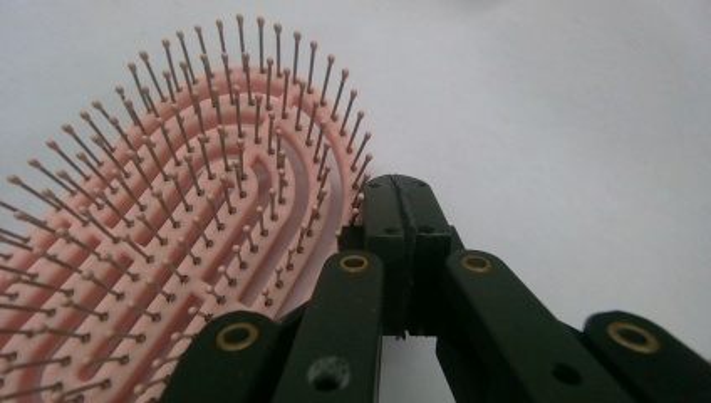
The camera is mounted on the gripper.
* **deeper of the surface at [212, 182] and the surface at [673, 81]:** surface at [673, 81]
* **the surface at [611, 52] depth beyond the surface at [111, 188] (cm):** 8.0
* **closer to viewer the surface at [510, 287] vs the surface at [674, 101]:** surface at [510, 287]
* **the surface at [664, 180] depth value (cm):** 14.4
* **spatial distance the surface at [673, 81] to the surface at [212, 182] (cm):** 20.5
